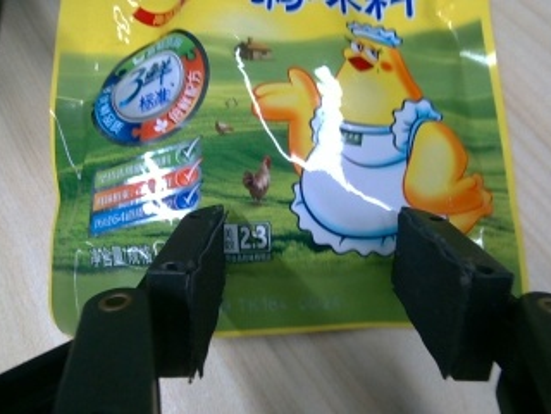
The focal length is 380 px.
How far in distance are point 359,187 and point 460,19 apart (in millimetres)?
75

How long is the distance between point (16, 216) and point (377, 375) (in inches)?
5.39

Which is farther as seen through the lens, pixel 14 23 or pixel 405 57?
pixel 14 23

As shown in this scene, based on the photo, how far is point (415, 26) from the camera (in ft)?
0.380

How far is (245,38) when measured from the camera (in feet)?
0.343

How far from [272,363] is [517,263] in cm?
8.0

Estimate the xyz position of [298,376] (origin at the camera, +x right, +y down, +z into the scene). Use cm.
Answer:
(0.7, 5.1, 11.2)

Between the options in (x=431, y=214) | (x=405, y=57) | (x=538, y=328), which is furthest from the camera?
(x=405, y=57)

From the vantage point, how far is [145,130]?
100mm

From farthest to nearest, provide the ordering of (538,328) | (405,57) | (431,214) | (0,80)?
1. (0,80)
2. (405,57)
3. (431,214)
4. (538,328)

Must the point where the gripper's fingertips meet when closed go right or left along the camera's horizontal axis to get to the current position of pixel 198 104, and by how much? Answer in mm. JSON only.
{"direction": "left", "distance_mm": 29}

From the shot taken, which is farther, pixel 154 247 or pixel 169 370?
pixel 154 247

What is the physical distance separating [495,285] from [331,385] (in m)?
0.064

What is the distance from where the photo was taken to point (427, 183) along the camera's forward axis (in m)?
0.096

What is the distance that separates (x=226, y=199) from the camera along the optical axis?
0.307ft

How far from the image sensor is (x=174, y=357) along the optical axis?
0.067 meters

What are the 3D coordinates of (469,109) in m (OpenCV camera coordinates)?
(0.055, -0.028, 0.107)

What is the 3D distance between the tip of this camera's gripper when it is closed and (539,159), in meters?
0.087

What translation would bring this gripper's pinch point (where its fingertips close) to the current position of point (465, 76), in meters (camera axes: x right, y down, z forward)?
(0.049, -0.046, 0.000)

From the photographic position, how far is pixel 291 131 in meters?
0.097

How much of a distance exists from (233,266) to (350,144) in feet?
0.141

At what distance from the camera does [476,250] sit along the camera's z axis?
2.81 inches

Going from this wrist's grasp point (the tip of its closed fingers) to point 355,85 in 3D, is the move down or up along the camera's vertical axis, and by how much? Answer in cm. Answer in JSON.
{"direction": "up", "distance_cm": 3.9}

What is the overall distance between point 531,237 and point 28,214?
6.85 inches

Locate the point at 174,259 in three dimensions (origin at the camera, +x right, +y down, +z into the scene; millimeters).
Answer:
(-19, 10, 69)

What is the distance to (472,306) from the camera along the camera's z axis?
0.066 metres

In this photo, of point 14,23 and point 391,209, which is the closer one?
point 391,209
